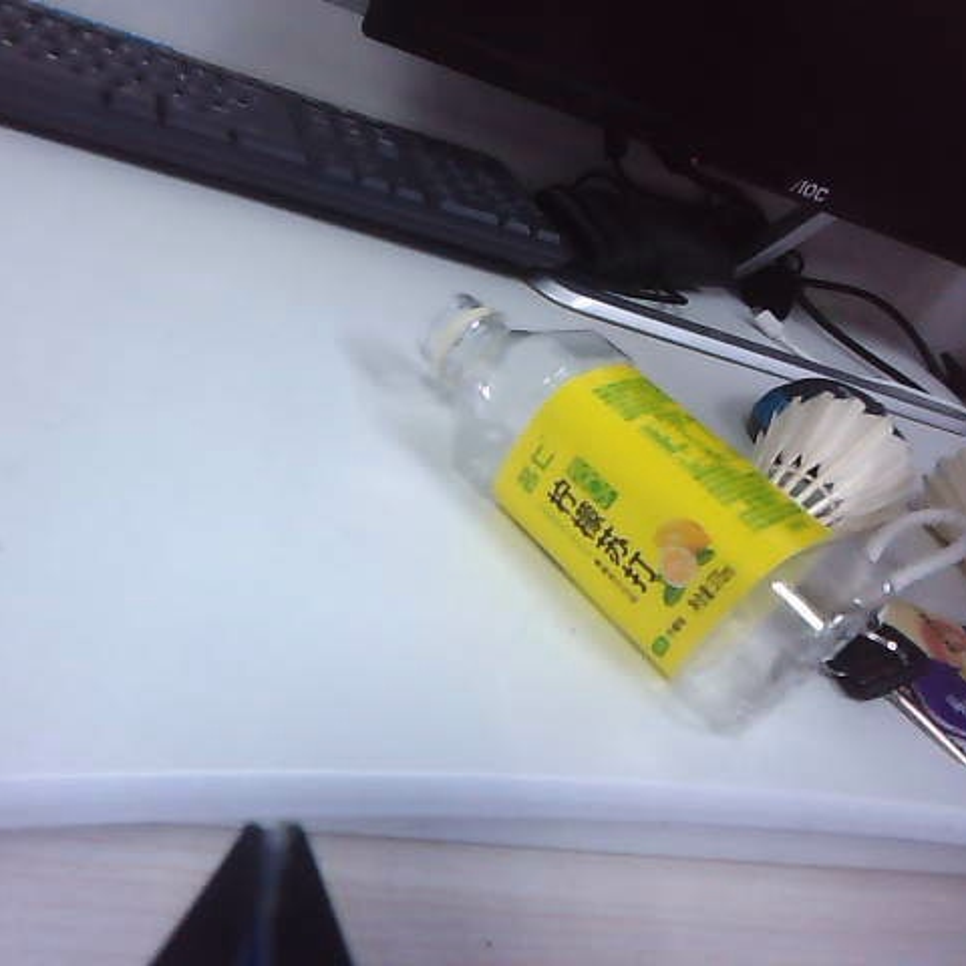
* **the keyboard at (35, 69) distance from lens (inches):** 15.5
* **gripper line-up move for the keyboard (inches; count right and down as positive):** -5.4, -1.8
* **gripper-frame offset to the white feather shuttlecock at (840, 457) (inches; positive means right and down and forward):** +7.1, +3.0, +9.4
